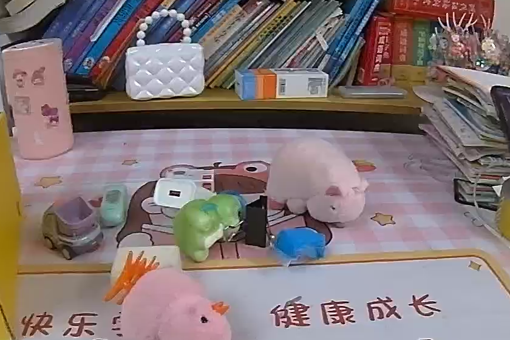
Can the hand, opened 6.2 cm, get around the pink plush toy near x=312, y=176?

No

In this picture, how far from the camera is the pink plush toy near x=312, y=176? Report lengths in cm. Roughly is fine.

43 cm

